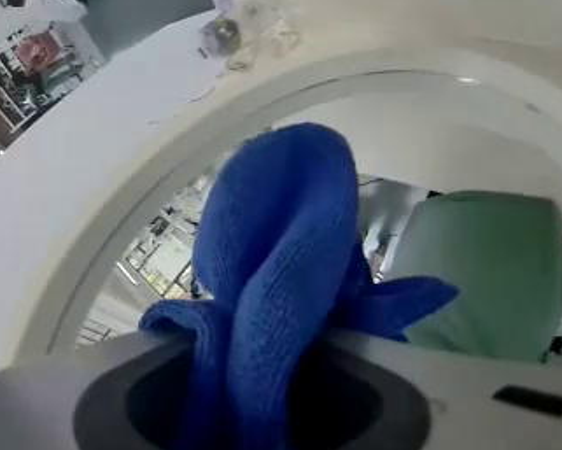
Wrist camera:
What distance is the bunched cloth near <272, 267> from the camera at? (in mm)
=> Around 89 mm
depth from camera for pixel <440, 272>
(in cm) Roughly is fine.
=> Around 60 cm
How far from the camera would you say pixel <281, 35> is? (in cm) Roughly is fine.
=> Around 36 cm
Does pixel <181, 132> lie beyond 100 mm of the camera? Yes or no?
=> Yes
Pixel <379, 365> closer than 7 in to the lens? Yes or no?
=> Yes
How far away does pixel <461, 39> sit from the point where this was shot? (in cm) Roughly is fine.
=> Around 27 cm
